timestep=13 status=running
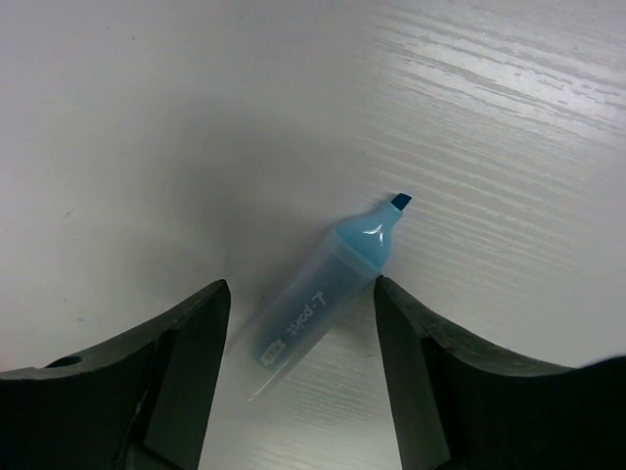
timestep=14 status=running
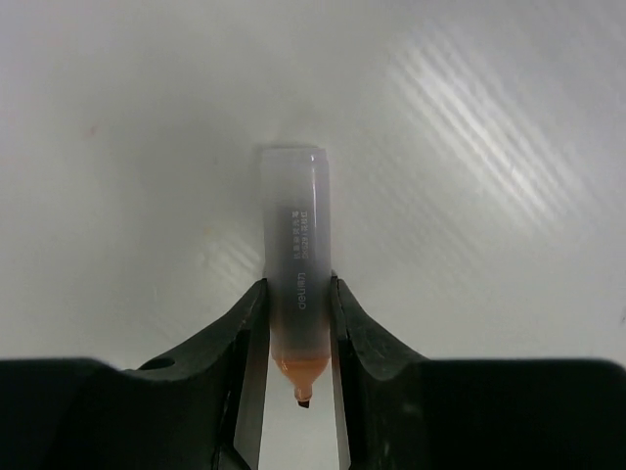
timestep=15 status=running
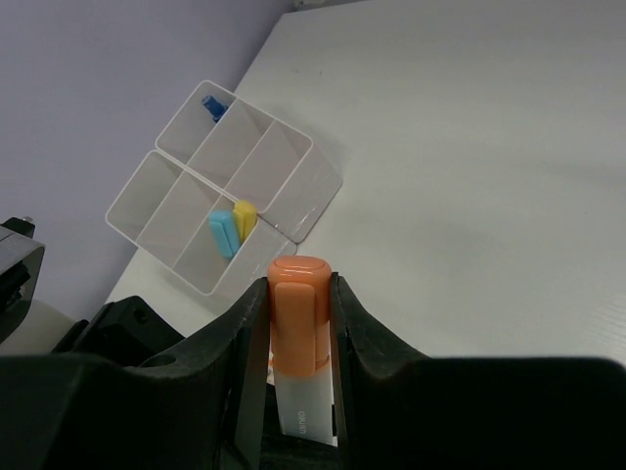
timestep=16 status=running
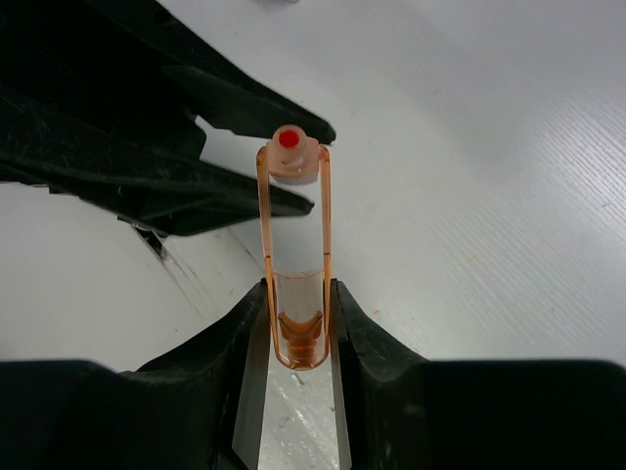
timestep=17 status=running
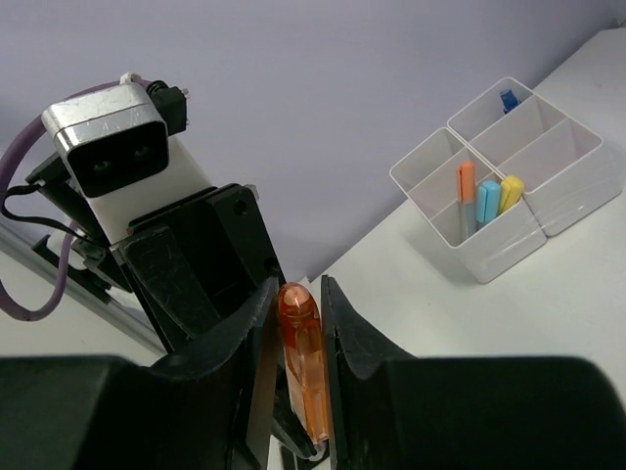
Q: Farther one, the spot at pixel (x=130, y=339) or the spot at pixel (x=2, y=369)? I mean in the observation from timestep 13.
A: the spot at pixel (x=2, y=369)
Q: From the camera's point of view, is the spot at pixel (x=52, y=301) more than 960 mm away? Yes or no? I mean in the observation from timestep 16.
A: no
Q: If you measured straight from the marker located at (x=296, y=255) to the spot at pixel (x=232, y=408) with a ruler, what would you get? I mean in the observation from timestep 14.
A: approximately 67 mm
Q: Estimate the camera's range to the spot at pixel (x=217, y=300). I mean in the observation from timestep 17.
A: approximately 186 mm
